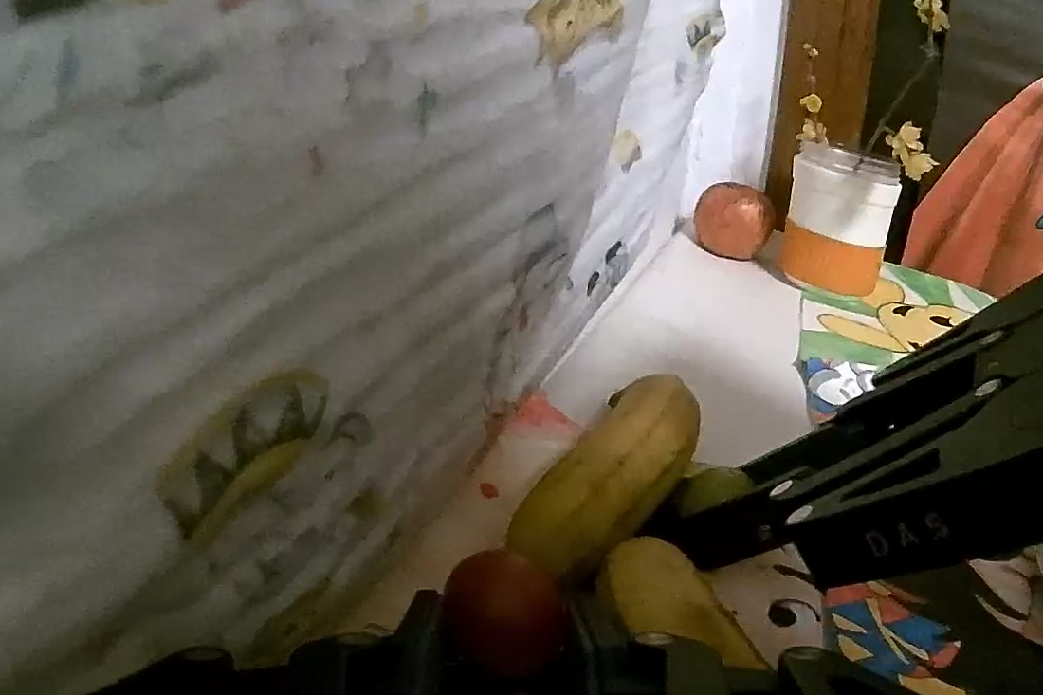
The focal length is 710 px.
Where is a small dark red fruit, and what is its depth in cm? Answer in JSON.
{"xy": [504, 598], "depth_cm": 16.9}
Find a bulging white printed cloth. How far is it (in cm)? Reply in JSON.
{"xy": [213, 210], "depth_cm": 7.7}
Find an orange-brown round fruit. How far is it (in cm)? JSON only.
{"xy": [735, 219], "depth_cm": 49.6}
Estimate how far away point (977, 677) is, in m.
0.17
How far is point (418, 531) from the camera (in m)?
0.18
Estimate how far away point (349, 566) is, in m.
0.14
